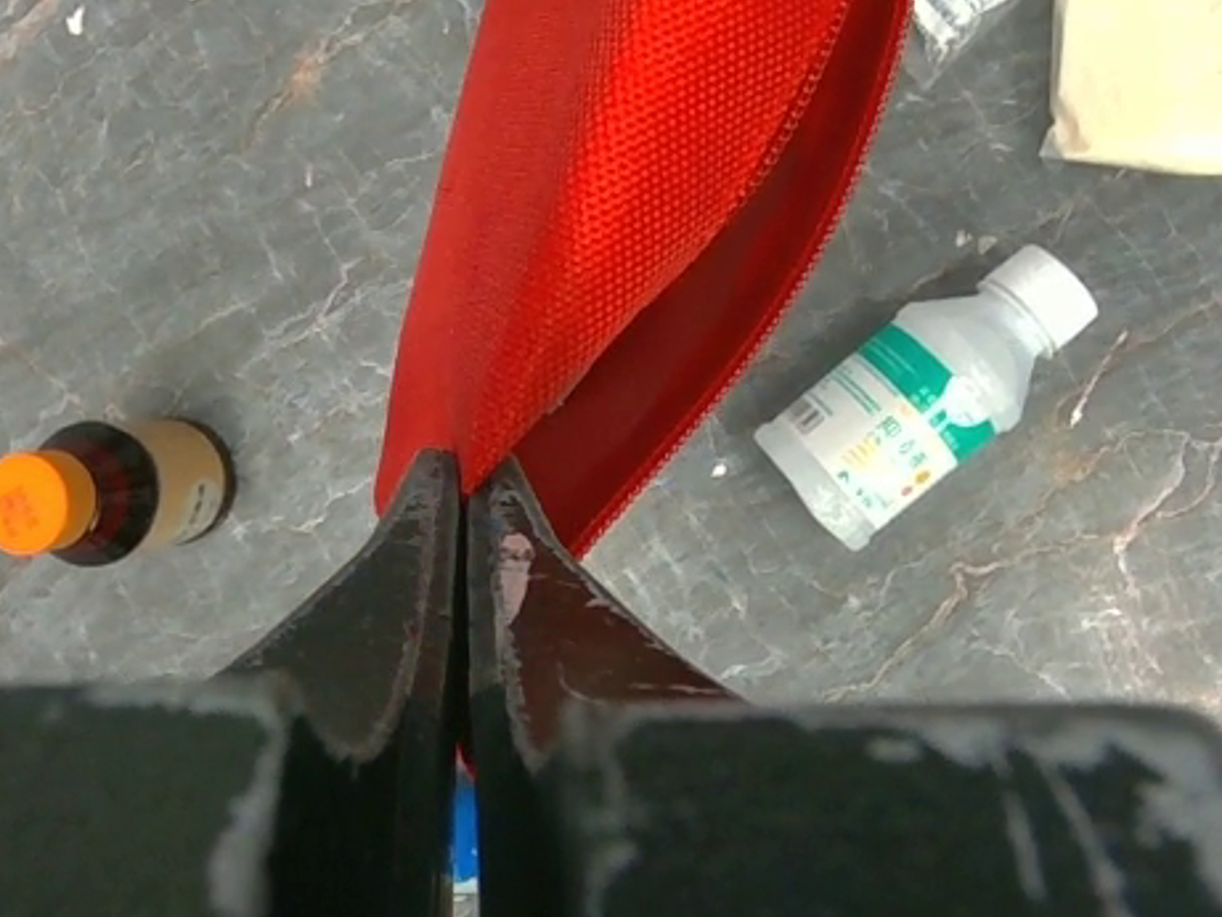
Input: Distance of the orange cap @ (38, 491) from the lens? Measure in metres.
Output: 0.318m
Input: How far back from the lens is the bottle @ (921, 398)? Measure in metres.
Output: 0.321m
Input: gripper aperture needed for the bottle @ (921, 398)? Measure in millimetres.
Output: 43mm
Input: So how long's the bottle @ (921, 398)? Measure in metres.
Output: 0.099m
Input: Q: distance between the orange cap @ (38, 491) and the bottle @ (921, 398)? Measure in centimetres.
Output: 24.8cm
